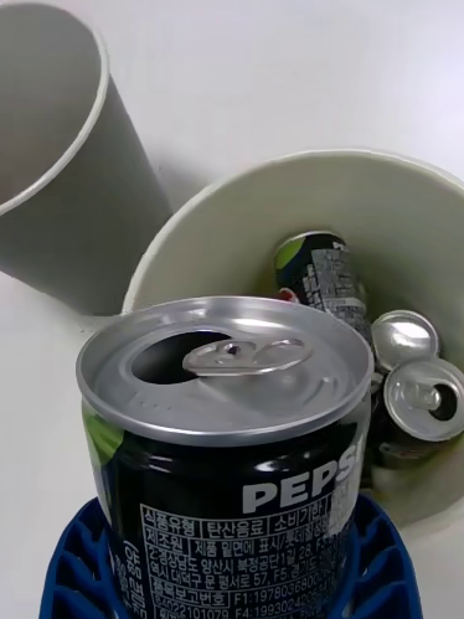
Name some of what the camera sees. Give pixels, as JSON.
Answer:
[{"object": "can", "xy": [233, 433]}]

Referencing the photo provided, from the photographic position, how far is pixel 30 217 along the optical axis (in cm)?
33.5

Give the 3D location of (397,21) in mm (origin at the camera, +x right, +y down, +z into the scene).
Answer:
(196, -340, 591)

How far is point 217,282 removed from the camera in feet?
1.098

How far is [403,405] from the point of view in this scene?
0.950ft

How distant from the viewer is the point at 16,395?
0.522 metres

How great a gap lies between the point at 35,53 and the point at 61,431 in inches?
13.79

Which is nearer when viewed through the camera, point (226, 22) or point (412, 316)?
point (412, 316)

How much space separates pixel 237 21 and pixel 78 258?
0.440 meters

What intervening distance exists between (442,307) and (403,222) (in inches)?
2.58

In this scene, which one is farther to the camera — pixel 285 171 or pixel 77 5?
pixel 77 5

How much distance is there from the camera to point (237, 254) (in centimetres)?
33.2

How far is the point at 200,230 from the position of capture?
0.297 meters

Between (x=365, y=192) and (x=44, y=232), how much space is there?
8.88 inches

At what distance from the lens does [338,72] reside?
582 millimetres

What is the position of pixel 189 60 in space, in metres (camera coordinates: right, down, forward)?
(-0.056, -0.324, 0.648)

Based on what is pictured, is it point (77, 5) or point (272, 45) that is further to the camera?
point (77, 5)

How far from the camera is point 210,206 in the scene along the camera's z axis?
290 mm
